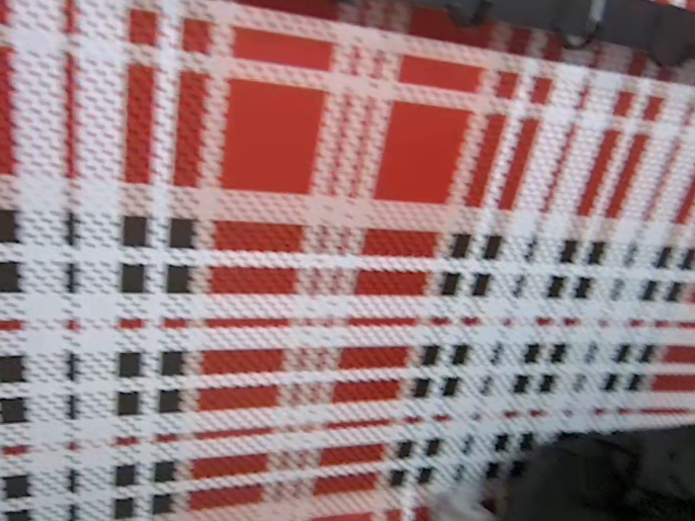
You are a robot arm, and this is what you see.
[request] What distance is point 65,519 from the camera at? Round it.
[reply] roughly 0.53 m
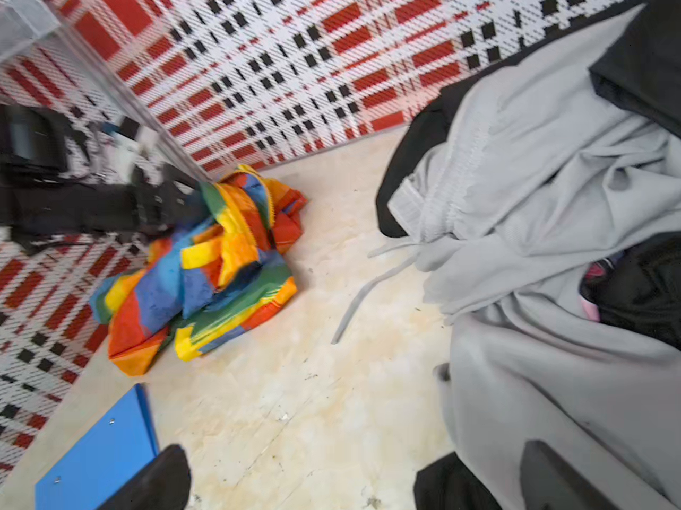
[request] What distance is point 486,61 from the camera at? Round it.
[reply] roughly 0.55 m
